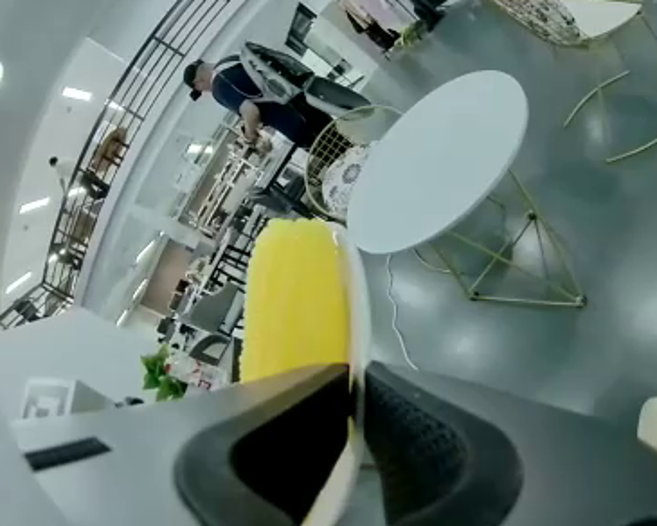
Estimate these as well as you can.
### Let me know the depth of pixel (215, 116). Use centimeters.
435

### Tell me the distance between the camera and the table @ (440, 166). Use centimeters.
48

### camera distance: pixel (465, 143) less than pixel (470, 308)? Return a boolean.
true

### Quick one: depth of pixel (314, 31), in centimeters?
424

### What's the camera's distance to pixel (125, 193), in centimeters?
396

